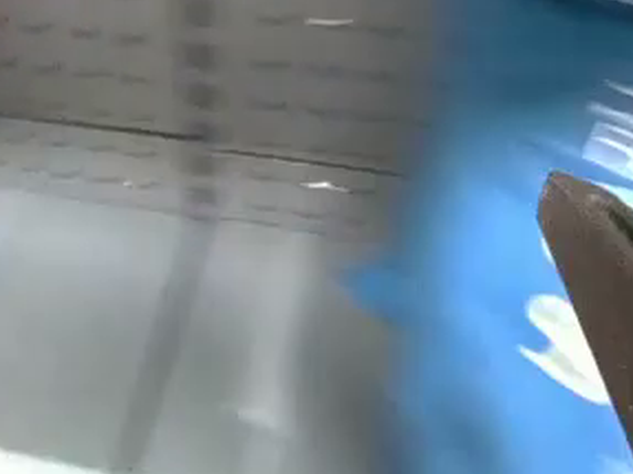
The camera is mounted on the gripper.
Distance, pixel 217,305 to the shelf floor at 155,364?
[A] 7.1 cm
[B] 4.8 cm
[B]
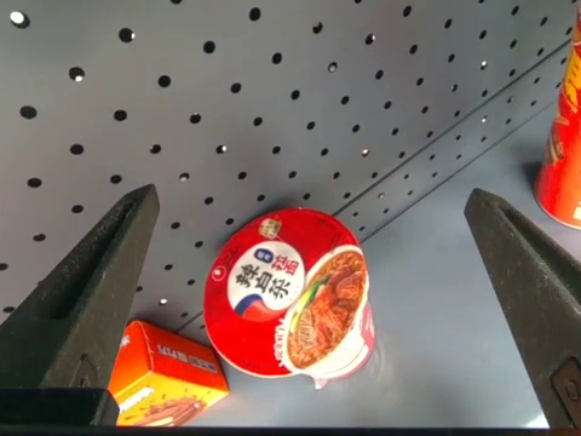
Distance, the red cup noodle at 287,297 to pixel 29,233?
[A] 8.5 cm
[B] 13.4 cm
[B]
